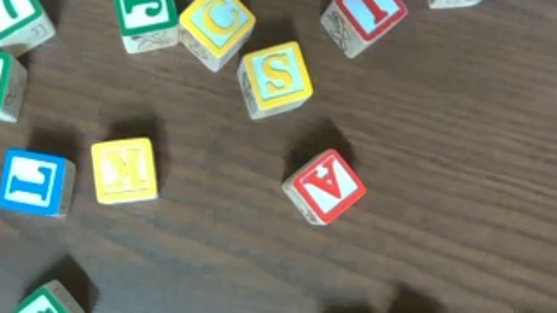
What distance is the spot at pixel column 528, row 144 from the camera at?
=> roughly 13.7 in
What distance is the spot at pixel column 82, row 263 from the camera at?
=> roughly 11.7 in
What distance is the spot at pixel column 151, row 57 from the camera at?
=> roughly 12.4 in
